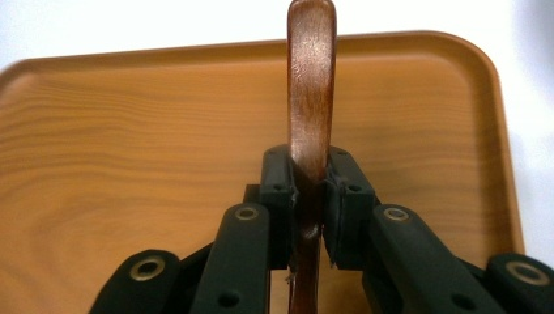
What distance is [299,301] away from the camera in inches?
3.42

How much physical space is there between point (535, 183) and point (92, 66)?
0.298m

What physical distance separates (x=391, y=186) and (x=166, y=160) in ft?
0.422

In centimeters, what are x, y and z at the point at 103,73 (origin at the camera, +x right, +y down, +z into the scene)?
(-14.0, -6.7, 22.9)

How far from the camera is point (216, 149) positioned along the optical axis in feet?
0.549

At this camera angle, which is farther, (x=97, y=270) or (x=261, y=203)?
(x=97, y=270)

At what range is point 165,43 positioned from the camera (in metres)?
0.229

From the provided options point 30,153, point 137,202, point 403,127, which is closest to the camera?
point 403,127

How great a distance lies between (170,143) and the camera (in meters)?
0.179

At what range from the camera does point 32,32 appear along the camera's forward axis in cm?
30.0

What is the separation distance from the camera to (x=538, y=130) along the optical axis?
128 mm

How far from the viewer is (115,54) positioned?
0.726 ft

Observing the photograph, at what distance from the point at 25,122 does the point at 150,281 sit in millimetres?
257

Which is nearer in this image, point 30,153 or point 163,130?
point 163,130

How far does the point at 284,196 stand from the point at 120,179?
144 mm

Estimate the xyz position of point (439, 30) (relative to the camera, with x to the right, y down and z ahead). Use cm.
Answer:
(9.5, -7.4, 16.5)

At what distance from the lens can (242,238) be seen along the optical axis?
2.42 inches

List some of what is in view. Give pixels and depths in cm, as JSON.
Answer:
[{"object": "dark wooden spoon", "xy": [312, 79], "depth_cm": 7.5}]
